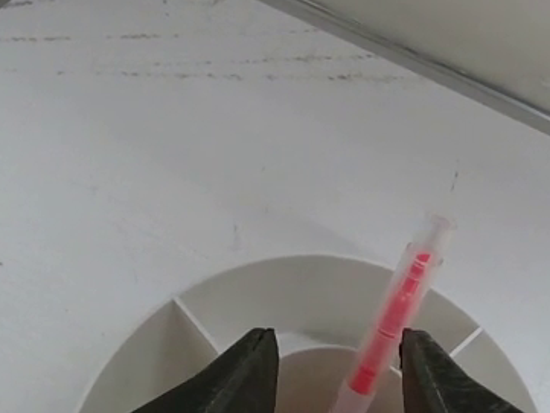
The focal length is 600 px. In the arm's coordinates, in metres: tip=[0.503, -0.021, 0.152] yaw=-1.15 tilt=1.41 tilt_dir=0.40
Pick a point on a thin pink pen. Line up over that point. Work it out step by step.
Thin pink pen: pixel (374, 358)
Going straight down, the gripper lands at: (326, 378)
Offset right in the image: about 0.011 m
Offset up in the image: about 0.000 m
Image right, in the arm's axes = (cos(yaw), sin(yaw)) = (cos(-1.15), sin(-1.15)) = (0.408, -0.913)
Image up, in the arm's axes = (-sin(yaw), cos(yaw)) = (0.913, 0.408)
Move = offset right * image right + offset up * image up = 0.011 * (0.408, -0.913) + 0.000 * (0.913, 0.408) = (0.004, -0.010) m
Target = tip + move = (0.503, -0.021) + (0.004, -0.010) = (0.507, -0.031) m
Distance to move = sqrt(0.004^2 + (-0.010)^2) = 0.011 m
Lined up before the move (within 0.02 m)? 0.011 < 0.02, so yes
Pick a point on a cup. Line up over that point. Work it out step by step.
Cup: pixel (160, 343)
Going straight down, the gripper lands at: (326, 378)
Offset right in the image: about -0.052 m
Offset up in the image: about 0.017 m
Image right, in the arm's axes = (cos(yaw), sin(yaw)) = (cos(-1.15), sin(-1.15)) = (0.408, -0.913)
Image up, in the arm's axes = (-sin(yaw), cos(yaw)) = (0.913, 0.408)
Move = offset right * image right + offset up * image up = -0.052 * (0.408, -0.913) + 0.017 * (0.913, 0.408) = (-0.006, 0.054) m
Target = tip + move = (0.503, -0.021) + (-0.006, 0.054) = (0.497, 0.033) m
Distance to move = sqrt((-0.006)^2 + 0.054^2) = 0.054 m
Lined up before the move (within 0.02 m)? 0.054 >= 0.02, so no
